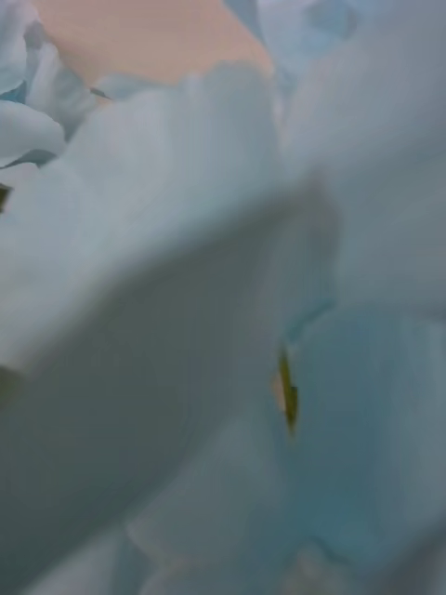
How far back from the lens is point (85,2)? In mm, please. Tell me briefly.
122 mm, roughly.
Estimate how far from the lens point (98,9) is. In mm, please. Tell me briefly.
I'd estimate 122 mm.
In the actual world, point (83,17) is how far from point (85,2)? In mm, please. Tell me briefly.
Looks like 5 mm.
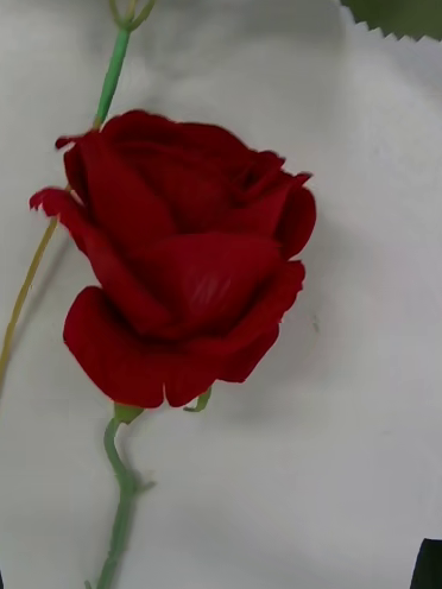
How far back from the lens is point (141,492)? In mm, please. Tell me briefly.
192 mm, roughly.
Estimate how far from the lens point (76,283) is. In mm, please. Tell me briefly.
I'd estimate 184 mm.
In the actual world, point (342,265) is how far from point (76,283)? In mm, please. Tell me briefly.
Looks like 102 mm.
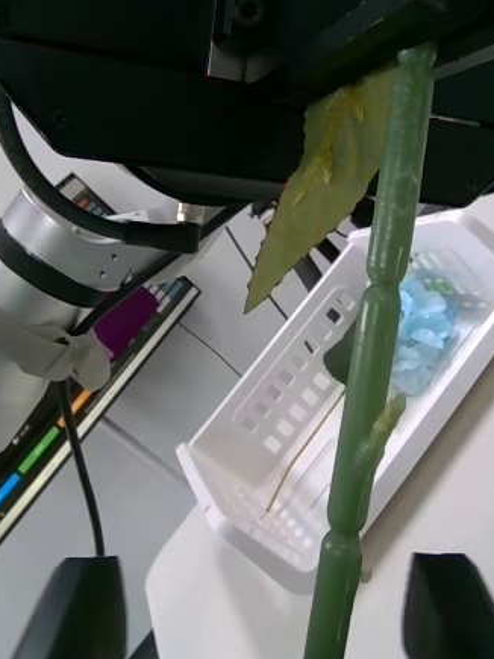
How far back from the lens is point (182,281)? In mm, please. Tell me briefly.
2212 mm, roughly.
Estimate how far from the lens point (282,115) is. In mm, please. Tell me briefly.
I'd estimate 112 mm.
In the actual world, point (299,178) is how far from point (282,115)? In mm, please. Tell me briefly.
Looks like 20 mm.
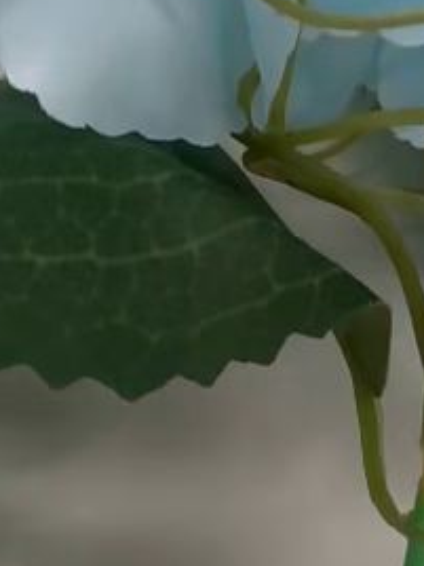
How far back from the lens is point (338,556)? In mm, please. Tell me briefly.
134 mm, roughly.
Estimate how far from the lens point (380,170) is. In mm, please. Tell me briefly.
I'd estimate 136 mm.
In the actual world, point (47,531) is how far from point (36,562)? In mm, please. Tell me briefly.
Looks like 6 mm.
